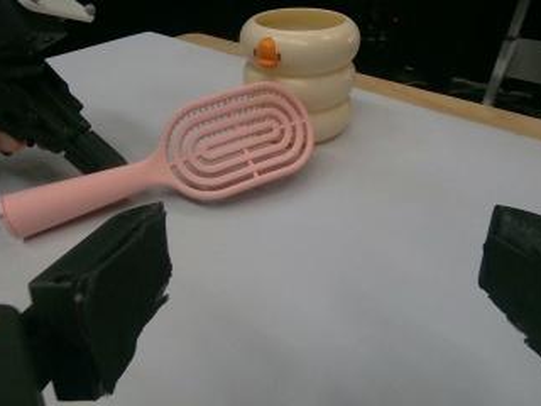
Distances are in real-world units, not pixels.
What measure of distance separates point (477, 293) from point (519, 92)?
6.443 ft

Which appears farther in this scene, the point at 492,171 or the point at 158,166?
the point at 492,171

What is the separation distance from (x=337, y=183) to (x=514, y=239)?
218 millimetres

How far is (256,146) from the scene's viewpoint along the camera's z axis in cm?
27.9

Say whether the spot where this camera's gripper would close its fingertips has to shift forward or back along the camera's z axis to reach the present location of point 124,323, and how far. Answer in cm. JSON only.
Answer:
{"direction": "back", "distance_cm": 3.9}

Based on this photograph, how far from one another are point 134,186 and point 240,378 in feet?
0.514

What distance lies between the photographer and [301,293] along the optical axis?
21.3 cm

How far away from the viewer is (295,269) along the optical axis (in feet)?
0.743

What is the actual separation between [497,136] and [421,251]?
186 mm

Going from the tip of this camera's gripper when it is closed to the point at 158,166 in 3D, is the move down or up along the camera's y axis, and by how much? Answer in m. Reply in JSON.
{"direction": "up", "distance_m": 0.033}

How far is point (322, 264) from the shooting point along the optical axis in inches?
9.01

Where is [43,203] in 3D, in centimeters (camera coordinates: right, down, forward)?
(-15.0, 0.1, 24.9)

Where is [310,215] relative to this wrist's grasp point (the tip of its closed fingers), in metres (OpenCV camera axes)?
(0.015, 0.003, 0.152)

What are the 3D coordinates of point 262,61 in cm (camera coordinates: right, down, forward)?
(-0.6, -11.1, 28.9)

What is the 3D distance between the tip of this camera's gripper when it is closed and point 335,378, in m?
0.102

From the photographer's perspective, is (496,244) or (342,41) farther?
(342,41)

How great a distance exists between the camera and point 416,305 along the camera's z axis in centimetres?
20.3

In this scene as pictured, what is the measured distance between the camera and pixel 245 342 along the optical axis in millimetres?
191

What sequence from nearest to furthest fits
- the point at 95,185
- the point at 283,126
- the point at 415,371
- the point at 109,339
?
the point at 109,339, the point at 415,371, the point at 95,185, the point at 283,126

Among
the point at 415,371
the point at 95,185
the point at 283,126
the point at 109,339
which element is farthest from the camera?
the point at 283,126

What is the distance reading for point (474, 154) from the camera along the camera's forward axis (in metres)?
0.318

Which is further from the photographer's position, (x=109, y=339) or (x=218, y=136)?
(x=218, y=136)

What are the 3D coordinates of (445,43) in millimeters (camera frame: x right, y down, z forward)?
(770, -703, 1572)

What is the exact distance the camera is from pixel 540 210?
258mm

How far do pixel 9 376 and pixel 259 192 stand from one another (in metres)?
0.243

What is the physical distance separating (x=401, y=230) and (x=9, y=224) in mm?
258

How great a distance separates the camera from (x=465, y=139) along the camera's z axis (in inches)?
13.33
